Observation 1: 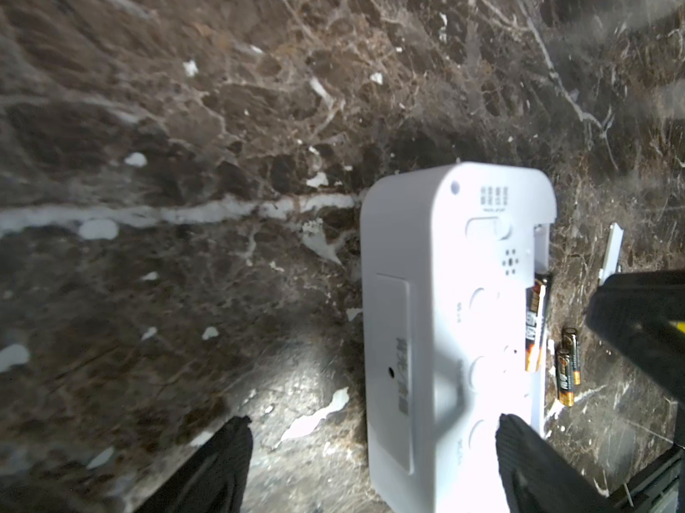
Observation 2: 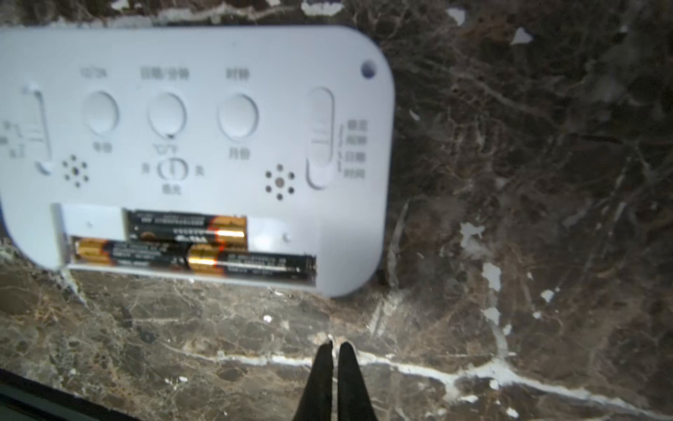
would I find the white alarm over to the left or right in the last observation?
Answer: left
